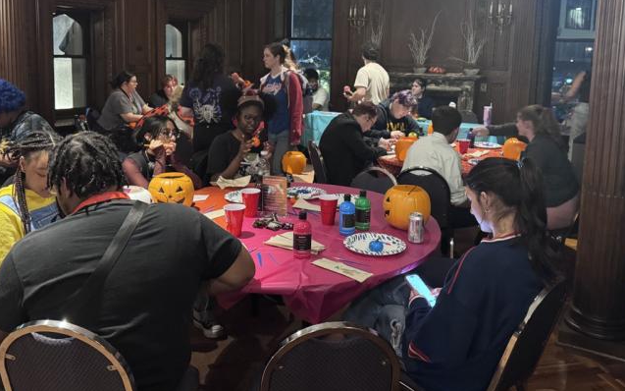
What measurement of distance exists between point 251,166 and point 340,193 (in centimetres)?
61

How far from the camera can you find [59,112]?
7.39 meters

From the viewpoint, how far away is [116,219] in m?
1.63

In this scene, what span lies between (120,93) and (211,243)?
554 cm

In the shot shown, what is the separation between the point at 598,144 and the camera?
314 cm

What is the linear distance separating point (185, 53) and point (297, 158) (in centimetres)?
555

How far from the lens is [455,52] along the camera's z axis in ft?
28.9

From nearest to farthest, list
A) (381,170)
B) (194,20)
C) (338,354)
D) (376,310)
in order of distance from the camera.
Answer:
(338,354), (376,310), (381,170), (194,20)

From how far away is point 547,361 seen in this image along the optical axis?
322 centimetres

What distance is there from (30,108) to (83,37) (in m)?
1.37

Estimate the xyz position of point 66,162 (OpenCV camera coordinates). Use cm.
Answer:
(-70, -9, 178)

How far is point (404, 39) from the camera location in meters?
9.15

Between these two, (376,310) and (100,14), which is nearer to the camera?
(376,310)

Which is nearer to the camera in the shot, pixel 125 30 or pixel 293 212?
pixel 293 212

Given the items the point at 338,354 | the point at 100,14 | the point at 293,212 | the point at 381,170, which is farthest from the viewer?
the point at 100,14

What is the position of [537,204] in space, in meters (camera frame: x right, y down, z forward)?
(0.74, 0.03, 2.04)

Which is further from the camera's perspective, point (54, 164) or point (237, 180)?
point (237, 180)

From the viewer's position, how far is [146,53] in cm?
815

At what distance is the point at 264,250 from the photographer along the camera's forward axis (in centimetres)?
251

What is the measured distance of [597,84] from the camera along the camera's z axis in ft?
10.2

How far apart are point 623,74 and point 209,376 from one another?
2466 millimetres

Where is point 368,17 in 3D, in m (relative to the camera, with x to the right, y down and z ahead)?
(0.84, -2.66, 9.33)

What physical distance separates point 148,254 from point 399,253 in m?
1.19
